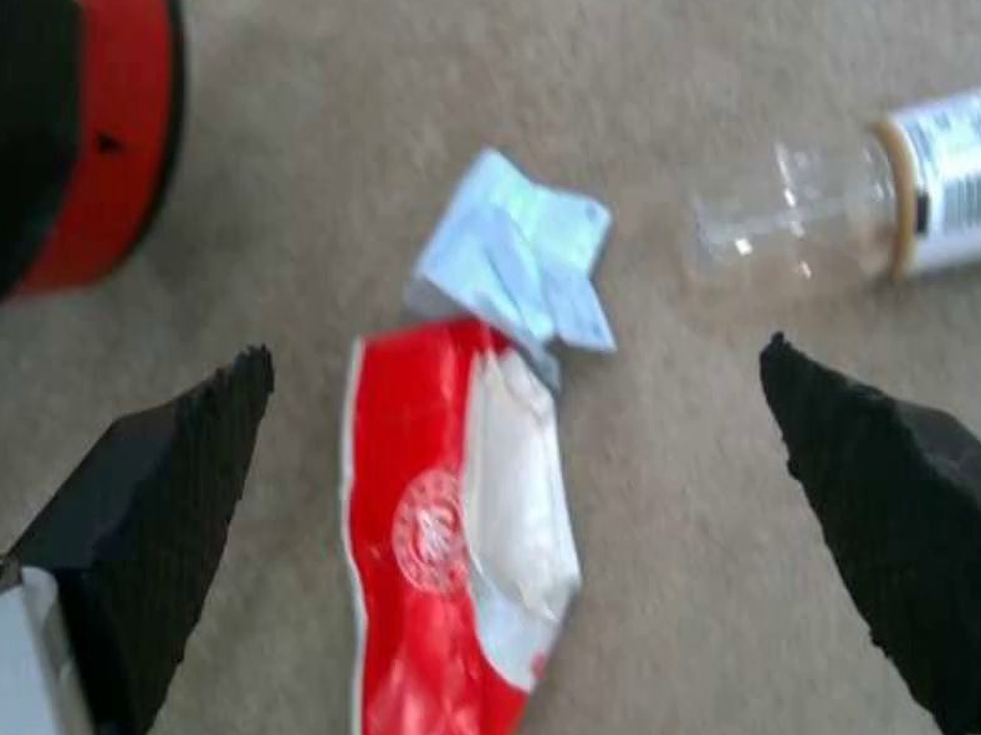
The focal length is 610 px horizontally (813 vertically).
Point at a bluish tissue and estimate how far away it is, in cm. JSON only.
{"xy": [521, 251], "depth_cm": 28.2}
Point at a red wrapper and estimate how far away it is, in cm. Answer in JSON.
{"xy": [446, 545], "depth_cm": 25.6}
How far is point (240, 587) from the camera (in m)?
0.310
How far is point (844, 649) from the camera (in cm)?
23.6
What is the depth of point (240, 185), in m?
0.389
